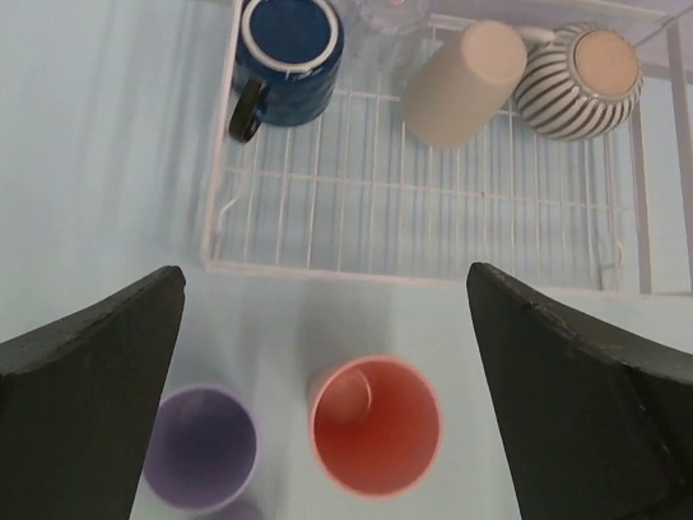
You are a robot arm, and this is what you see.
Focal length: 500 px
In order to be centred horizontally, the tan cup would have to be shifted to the left.
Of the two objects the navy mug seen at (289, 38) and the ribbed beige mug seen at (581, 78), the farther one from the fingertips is the ribbed beige mug.
